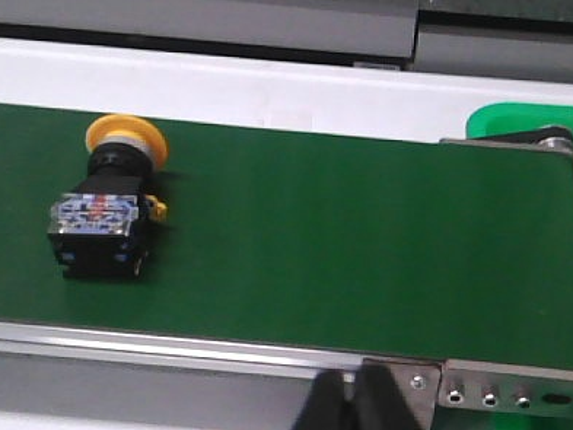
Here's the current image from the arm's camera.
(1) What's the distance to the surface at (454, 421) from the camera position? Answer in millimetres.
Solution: 345 millimetres from the camera.
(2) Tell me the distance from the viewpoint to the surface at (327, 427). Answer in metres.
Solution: Roughly 0.09 metres.
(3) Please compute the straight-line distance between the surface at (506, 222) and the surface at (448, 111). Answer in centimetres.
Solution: Estimated: 21 centimetres.
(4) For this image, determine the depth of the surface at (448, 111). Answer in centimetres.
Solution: About 54 centimetres from the camera.
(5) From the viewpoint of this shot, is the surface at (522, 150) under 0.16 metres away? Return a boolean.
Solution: false
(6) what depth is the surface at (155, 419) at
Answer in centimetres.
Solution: Roughly 35 centimetres from the viewpoint.
